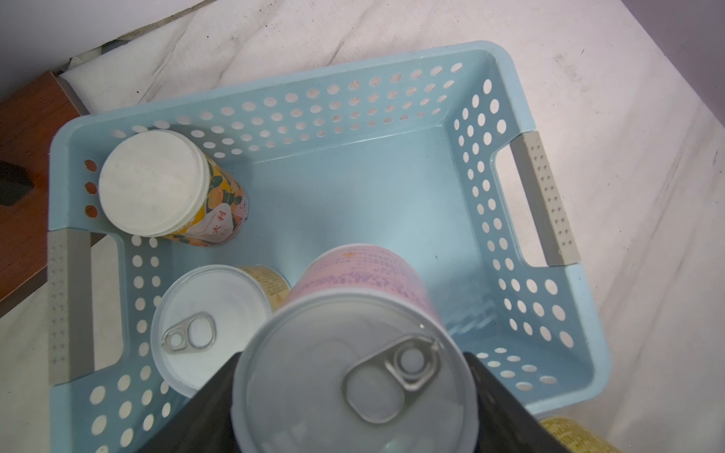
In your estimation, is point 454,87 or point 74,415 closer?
point 74,415

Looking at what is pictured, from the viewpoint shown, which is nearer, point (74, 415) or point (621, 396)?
point (74, 415)

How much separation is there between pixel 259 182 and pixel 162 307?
0.391 feet

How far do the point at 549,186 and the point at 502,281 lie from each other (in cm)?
8.4

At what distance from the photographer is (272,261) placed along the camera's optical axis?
8.94 inches

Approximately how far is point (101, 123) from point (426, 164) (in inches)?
9.56

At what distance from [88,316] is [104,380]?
0.036m

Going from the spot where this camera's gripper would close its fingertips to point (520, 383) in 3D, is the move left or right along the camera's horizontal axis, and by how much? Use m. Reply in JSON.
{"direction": "right", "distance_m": 0.099}

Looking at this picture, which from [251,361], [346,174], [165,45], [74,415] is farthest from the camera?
[165,45]

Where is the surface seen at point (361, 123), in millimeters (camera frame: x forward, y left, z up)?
(222, -5, 82)

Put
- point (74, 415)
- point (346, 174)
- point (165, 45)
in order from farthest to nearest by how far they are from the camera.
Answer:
point (165, 45) → point (346, 174) → point (74, 415)

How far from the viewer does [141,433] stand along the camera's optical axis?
16.1 cm

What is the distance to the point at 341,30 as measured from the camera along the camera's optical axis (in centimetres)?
26.9

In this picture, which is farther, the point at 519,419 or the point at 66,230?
the point at 66,230

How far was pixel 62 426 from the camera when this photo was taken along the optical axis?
0.129 m

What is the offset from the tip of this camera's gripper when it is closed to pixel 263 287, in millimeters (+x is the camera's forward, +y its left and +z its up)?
(71, 61, 12)

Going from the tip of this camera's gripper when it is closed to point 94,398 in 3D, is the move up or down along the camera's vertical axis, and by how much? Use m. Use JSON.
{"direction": "down", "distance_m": 0.040}

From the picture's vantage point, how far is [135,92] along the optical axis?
252 mm

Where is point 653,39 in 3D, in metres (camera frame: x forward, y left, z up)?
(0.278, -0.326, 0.189)

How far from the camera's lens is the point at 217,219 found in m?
0.190

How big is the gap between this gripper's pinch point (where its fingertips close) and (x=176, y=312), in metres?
0.131

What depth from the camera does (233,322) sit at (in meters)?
0.162

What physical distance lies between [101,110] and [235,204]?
179 mm

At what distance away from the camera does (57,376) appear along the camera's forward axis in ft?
0.434

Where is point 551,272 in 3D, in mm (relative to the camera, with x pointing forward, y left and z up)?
(160, -123, -29)

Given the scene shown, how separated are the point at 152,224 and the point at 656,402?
40.9cm

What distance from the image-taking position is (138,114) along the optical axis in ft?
0.529
